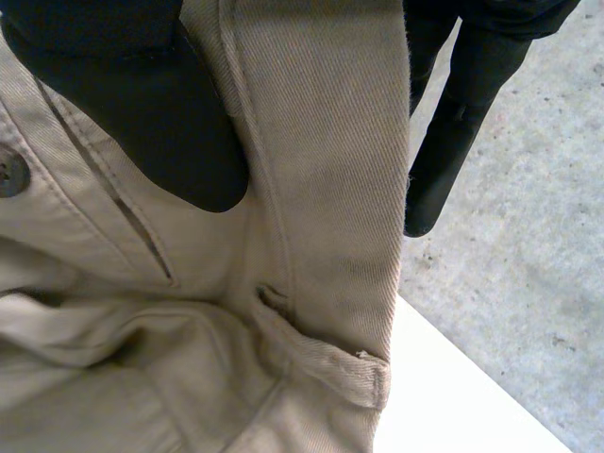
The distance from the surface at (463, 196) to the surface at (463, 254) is 3.4 inches.
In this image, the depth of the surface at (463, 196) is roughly 21.6 inches.
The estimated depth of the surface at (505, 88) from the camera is 20.2 inches.
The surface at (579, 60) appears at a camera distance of 18.7 inches.
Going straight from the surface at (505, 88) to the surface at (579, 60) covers 3.4 inches.
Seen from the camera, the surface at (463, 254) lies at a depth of 21.8 inches.
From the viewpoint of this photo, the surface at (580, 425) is 20.1 inches away.
